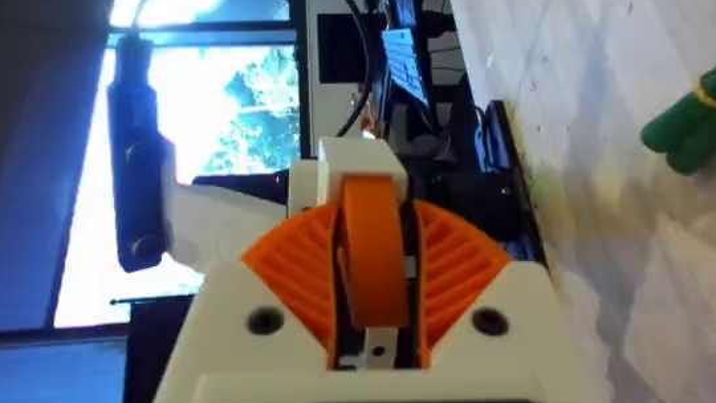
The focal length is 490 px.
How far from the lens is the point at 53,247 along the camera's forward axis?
88.04 inches

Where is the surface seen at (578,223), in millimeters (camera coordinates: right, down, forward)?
(151, 15, 331)

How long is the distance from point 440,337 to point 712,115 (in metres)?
0.155

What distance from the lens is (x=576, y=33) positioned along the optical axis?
1.026 ft

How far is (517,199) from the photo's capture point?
40.3 centimetres

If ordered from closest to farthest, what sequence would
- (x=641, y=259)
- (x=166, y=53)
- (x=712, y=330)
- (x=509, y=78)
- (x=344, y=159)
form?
1. (x=344, y=159)
2. (x=712, y=330)
3. (x=641, y=259)
4. (x=509, y=78)
5. (x=166, y=53)

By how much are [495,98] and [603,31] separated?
0.611 feet

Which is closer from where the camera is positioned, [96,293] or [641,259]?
[641,259]

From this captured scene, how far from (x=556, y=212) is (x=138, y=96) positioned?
0.296 m

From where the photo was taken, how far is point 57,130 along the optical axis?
241.8 cm

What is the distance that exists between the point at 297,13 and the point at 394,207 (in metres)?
2.897

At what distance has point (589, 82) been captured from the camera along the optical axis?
0.303m

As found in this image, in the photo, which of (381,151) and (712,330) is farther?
(712,330)

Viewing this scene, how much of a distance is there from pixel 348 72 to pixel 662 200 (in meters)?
1.530

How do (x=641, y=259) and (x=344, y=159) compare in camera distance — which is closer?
(x=344, y=159)

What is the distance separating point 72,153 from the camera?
94.26 inches

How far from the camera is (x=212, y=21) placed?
2816 millimetres

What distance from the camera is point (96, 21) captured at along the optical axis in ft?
8.697

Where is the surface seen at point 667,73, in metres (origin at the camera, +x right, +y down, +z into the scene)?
(0.151, -0.063, 0.233)

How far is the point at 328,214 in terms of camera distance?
15.9 cm

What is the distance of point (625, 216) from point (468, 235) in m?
0.178

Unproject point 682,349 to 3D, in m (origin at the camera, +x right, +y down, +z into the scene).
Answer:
(0.160, 0.073, 0.240)

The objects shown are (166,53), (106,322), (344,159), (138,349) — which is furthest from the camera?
(166,53)
